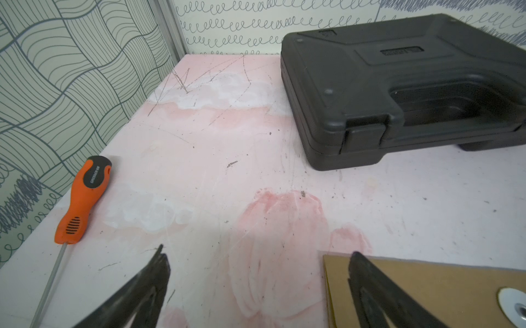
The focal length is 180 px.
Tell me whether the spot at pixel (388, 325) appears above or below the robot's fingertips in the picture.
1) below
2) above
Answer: 1)
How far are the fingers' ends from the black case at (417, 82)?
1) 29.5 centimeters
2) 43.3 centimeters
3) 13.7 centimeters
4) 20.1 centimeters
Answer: 4)
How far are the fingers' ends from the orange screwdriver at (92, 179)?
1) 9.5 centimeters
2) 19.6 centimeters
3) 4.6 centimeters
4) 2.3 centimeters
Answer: 2)
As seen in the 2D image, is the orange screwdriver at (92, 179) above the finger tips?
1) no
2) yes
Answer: 2)
